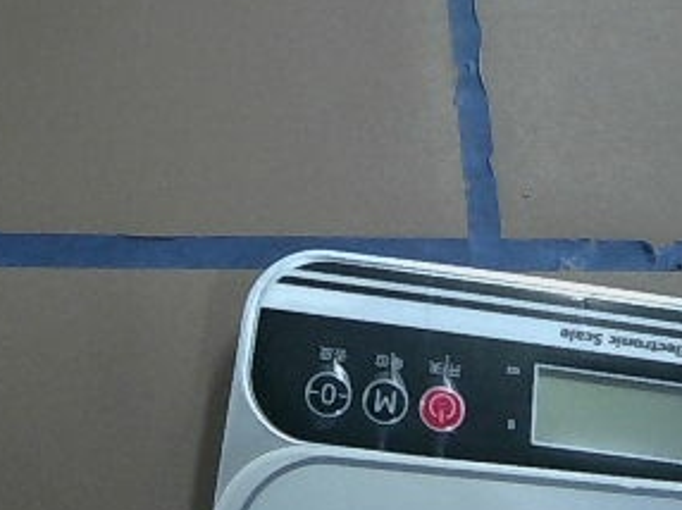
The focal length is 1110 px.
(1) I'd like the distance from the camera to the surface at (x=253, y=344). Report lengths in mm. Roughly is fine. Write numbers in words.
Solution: two hundred eighty-three millimetres
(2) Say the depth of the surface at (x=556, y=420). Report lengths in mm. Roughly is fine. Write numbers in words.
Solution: two hundred eighty-three millimetres
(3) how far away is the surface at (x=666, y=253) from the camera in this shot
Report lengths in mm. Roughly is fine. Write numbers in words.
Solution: three hundred twenty-five millimetres
